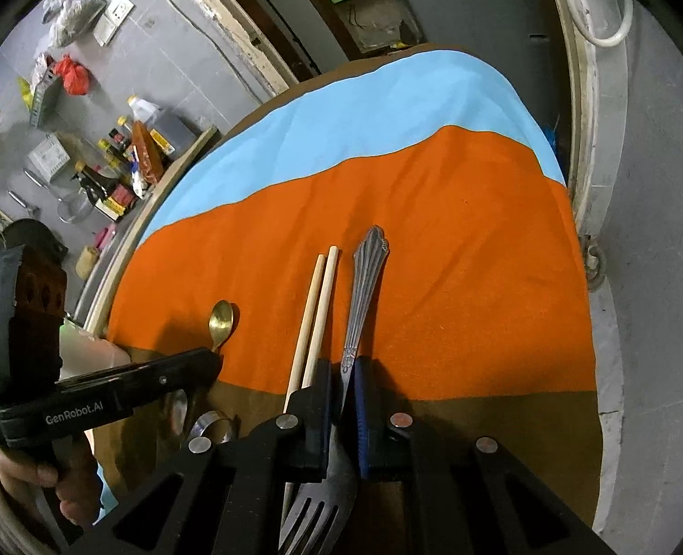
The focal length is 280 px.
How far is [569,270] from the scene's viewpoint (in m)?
0.101

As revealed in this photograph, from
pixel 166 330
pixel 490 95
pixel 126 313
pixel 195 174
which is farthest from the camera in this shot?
pixel 195 174

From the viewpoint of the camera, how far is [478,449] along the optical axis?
59mm

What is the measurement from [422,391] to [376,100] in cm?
22.5

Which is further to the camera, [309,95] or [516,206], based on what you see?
[309,95]

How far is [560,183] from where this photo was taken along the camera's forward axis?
0.155 meters

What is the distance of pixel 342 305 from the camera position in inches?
5.32

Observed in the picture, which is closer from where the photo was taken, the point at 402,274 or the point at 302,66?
the point at 402,274

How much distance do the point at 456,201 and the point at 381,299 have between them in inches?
2.54

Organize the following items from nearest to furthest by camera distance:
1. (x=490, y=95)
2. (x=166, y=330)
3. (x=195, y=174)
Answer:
(x=490, y=95) → (x=166, y=330) → (x=195, y=174)

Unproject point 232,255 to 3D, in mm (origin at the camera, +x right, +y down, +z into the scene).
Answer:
(-81, -17, 200)

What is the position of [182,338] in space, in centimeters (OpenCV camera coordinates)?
(-12.0, 4.4, 18.4)

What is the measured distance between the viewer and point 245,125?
1.135 feet

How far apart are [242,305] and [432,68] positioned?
0.256 metres

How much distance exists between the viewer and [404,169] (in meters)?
0.160

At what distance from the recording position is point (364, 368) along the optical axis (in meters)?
0.102

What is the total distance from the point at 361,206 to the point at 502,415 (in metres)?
0.130

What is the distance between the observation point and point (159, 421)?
150mm

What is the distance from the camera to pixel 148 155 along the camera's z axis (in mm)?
576

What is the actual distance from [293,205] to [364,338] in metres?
0.113

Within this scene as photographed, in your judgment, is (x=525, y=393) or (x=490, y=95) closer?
(x=525, y=393)

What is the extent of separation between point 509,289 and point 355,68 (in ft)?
0.997

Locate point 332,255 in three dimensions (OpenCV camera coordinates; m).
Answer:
(-0.005, -0.012, 0.150)
